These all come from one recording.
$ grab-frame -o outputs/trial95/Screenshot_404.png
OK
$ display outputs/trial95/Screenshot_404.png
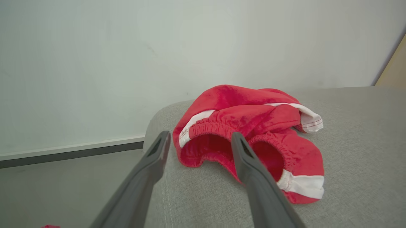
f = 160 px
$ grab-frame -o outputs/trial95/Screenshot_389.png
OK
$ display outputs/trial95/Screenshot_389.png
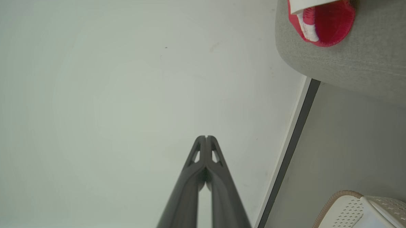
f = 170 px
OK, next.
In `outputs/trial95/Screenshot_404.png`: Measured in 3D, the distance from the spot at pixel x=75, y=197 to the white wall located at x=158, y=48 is 0.578 m.
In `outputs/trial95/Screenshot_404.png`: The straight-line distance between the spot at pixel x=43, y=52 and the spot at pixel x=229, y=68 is 0.604 m.
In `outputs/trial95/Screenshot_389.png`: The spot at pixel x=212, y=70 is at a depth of 0.620 m.
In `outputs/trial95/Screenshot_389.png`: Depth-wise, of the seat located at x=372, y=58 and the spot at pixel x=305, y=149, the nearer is the seat located at x=372, y=58.
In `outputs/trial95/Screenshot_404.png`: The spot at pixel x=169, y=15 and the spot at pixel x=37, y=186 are 0.742 m apart.
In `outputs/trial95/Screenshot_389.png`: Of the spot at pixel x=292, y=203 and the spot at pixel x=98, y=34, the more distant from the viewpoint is the spot at pixel x=292, y=203.
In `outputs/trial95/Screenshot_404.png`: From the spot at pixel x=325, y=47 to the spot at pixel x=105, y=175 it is 1.103 m.
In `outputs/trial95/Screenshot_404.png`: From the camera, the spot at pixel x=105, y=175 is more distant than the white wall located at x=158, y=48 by 0.080 m.
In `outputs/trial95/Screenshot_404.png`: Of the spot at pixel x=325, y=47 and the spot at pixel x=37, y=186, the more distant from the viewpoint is the spot at pixel x=325, y=47.
